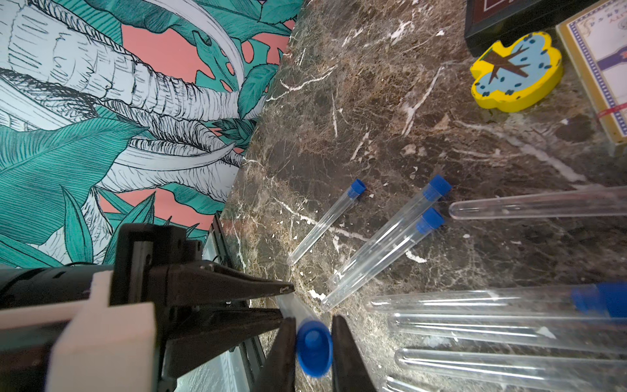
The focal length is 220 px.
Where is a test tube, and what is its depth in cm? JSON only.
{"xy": [351, 193], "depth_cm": 26.2}
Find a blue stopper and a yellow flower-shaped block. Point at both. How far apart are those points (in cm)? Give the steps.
Blue stopper: pixel (432, 219), depth ≈ 18.5 cm
Yellow flower-shaped block: pixel (517, 74), depth ≈ 16.0 cm
Difference in the image plane ≈ 11.2 cm
Depth difference = 18.5 - 16.0 = 2.5 cm
Straight-line distance = √(difference in the image plane² + depth difference²) = √(11.2² + 2.5²) = 11.5 cm
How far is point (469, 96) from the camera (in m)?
0.196
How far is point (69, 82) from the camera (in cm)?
45.2
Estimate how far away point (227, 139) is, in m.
0.645
